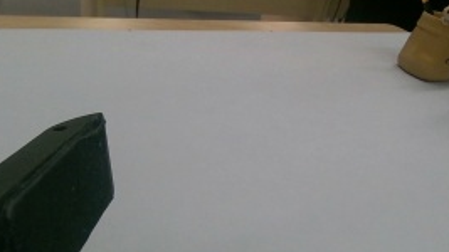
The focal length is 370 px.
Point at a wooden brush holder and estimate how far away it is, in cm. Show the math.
Position in the image: (438, 47)
Edge pixels: (420, 79), (447, 25)
Apparent size = √((447 − 420)² + (79 − 25)²) = 60 px
Actual size ≈ 7.2 cm
Depth = focal length × actual size ÷ apparent size = 370 × 7.2 ÷ 60 = 44.4 cm
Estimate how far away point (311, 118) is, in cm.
33.0
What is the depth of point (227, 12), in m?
1.776
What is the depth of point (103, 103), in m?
0.286
